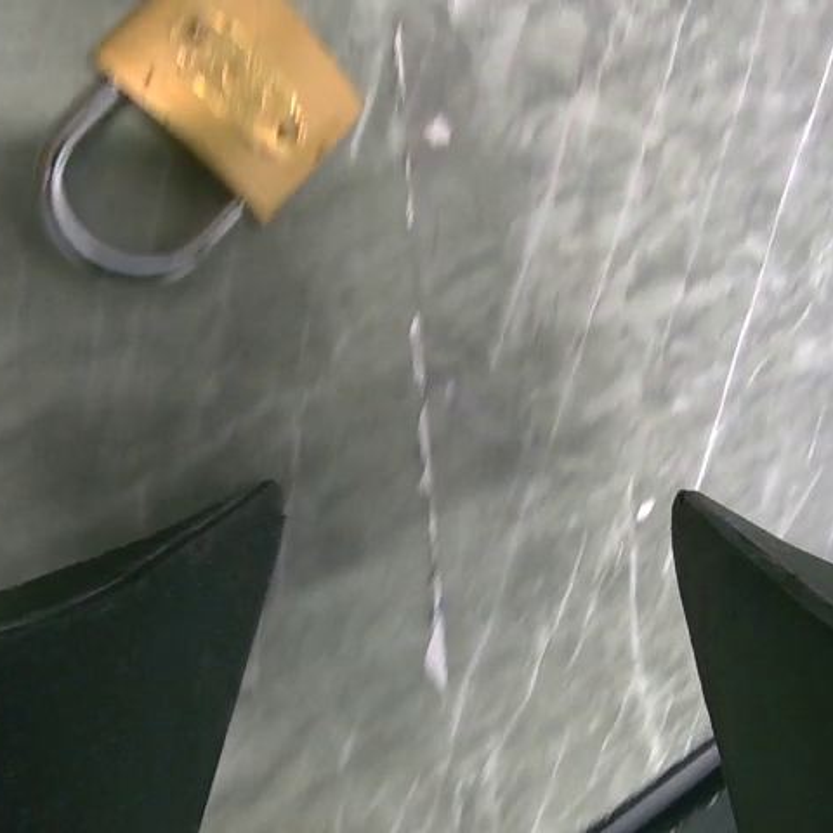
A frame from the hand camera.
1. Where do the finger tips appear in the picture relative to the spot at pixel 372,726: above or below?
Above.
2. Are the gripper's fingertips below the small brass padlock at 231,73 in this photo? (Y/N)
Y.
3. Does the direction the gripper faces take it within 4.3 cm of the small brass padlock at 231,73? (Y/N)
N.
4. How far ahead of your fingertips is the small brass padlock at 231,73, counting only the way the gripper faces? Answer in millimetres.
~38 mm.
